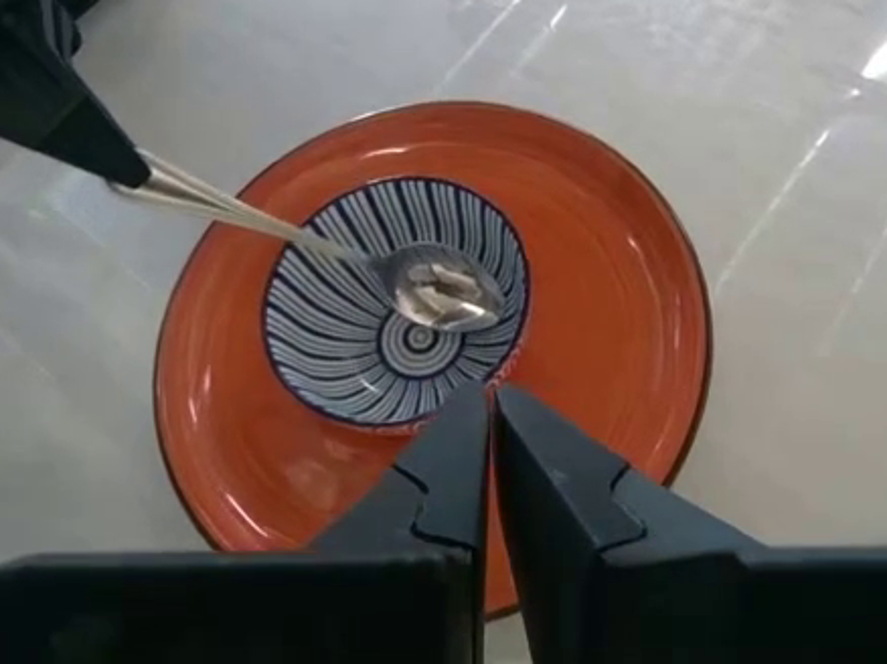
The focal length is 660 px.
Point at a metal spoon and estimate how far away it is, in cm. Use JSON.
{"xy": [442, 290], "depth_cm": 31.7}
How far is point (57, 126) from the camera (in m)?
0.242
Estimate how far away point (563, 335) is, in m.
0.316
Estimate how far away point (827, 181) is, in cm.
34.1
